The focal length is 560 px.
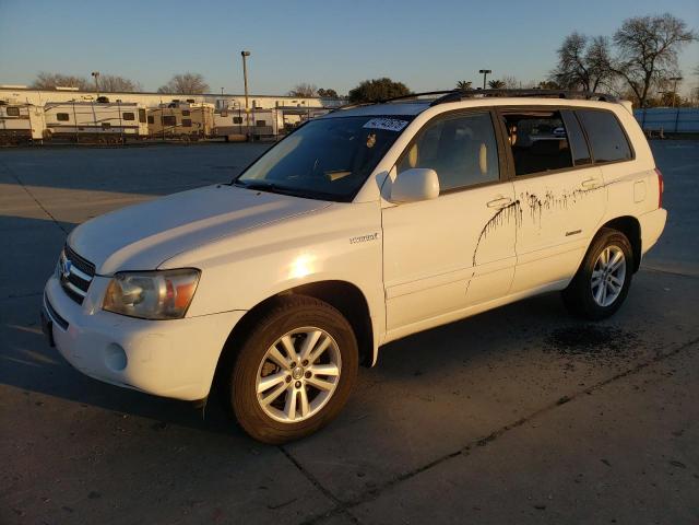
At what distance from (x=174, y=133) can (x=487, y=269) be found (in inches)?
1831

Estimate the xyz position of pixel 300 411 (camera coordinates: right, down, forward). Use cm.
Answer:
(-26, 80, 304)

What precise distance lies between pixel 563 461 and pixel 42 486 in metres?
2.52

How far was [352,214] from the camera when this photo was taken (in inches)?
122

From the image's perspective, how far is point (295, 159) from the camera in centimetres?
405

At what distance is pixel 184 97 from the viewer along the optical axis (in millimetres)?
66438

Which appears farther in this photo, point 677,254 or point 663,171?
point 663,171

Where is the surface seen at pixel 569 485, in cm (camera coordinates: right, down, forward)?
(103, 104, 263)

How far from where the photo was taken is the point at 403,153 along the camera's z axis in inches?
133

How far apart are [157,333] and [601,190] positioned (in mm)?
3453

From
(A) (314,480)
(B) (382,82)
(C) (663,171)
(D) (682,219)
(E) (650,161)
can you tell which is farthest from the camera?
(B) (382,82)

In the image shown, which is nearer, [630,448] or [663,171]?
[630,448]

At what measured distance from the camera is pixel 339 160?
146 inches

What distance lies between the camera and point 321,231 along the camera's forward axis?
2963 mm

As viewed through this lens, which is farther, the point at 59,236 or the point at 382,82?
the point at 382,82

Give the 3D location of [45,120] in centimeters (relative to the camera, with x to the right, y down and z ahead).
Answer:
(-2280, -1060, 4222)

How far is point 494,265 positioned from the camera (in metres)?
3.72

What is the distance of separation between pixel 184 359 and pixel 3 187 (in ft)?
45.0

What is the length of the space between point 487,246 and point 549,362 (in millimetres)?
1015

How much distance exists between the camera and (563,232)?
4.13 metres

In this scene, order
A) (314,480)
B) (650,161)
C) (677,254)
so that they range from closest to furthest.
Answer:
(314,480), (650,161), (677,254)

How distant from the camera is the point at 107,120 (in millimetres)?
43656

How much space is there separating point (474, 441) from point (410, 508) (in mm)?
660
